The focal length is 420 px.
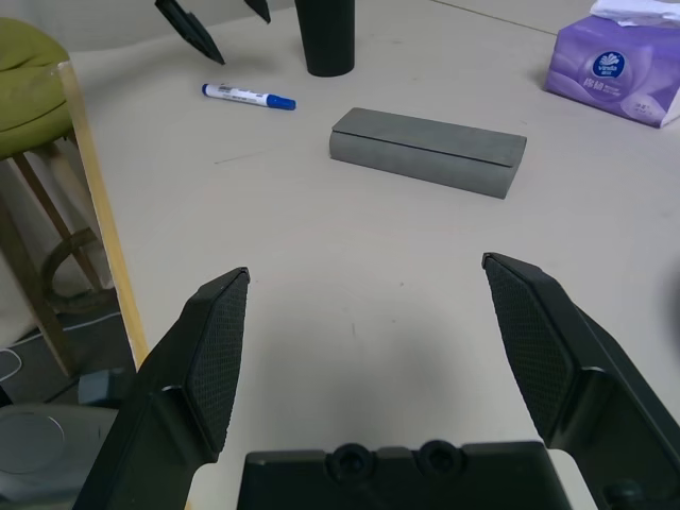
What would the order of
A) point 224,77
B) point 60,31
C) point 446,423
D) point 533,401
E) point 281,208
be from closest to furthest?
point 533,401, point 446,423, point 281,208, point 224,77, point 60,31

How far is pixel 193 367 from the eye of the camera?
8.4 cm

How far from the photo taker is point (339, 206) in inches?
13.05

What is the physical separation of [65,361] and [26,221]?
383 millimetres

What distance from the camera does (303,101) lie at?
0.477 metres

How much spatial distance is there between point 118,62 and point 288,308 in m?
0.575

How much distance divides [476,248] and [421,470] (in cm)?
24.3

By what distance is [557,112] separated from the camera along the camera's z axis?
1.351 ft

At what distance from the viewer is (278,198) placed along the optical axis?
0.346 meters

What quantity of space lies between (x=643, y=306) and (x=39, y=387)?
1.342m

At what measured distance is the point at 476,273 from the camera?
269 millimetres

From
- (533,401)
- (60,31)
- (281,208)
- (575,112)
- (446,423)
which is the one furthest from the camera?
(60,31)

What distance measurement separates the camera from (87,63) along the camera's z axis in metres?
0.633

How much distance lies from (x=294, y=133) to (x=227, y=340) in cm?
34.9

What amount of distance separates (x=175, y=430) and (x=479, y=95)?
1.518 ft

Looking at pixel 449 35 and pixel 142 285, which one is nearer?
pixel 142 285

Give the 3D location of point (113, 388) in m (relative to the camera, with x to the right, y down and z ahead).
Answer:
(-0.566, 0.342, 1.052)

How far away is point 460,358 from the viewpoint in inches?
8.88

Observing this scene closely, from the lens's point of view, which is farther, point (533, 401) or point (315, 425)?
point (315, 425)

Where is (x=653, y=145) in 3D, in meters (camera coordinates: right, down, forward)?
(0.276, -0.094, 0.357)

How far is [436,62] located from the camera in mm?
526

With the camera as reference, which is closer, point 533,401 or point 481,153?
point 533,401

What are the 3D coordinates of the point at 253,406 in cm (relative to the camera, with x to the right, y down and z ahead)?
(-4.2, 7.9, 21.5)
